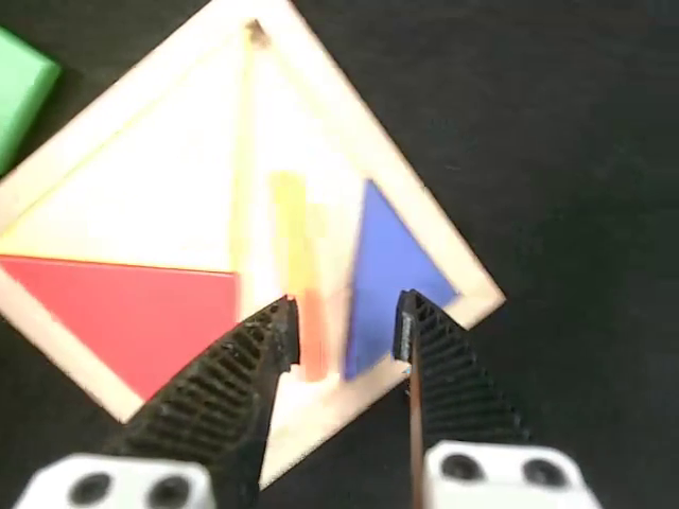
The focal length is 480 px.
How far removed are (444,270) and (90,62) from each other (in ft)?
0.407

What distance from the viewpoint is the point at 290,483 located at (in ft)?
0.574

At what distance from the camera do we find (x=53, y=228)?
5.64 inches

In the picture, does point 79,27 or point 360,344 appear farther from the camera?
point 360,344

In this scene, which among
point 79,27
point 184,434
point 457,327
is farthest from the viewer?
point 79,27

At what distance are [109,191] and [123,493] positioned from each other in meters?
0.095

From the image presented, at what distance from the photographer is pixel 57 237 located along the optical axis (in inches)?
5.66

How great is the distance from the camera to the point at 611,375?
0.183 metres

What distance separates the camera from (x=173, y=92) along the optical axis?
0.456ft

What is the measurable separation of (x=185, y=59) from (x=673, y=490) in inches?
9.79

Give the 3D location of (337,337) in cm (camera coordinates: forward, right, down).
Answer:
(16.2, 0.2, 3.1)

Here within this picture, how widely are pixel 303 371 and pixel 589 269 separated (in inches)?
4.20

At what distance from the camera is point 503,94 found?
15.5 cm

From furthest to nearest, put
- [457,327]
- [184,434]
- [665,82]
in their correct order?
[665,82] → [457,327] → [184,434]

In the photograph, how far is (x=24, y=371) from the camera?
6.05 inches

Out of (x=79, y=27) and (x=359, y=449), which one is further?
(x=359, y=449)

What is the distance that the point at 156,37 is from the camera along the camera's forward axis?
13.8 cm

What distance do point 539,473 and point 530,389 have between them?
112 millimetres

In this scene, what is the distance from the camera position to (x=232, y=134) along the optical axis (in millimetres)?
144

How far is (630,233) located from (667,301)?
0.032 metres

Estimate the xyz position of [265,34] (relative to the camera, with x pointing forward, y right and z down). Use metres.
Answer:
(0.138, -0.019, -0.061)

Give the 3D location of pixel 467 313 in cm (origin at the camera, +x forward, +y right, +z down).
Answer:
(16.5, 4.6, 2.3)

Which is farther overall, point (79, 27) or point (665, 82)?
point (665, 82)
